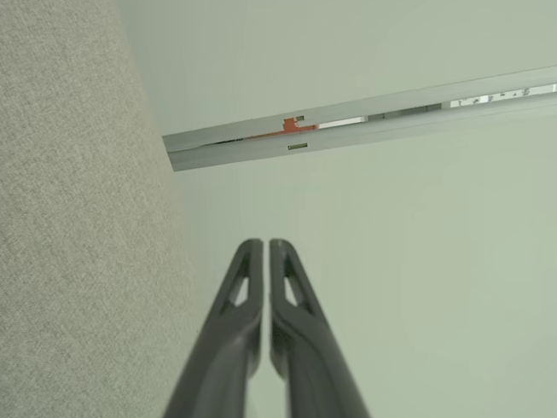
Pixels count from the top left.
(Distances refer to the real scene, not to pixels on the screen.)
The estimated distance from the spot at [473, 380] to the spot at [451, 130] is 671 mm.
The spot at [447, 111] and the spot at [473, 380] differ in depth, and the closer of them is the spot at [447, 111].
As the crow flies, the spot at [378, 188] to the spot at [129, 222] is 581 mm.
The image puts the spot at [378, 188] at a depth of 803 mm.
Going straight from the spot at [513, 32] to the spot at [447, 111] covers 145 mm.
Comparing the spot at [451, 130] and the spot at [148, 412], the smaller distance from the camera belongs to the spot at [148, 412].
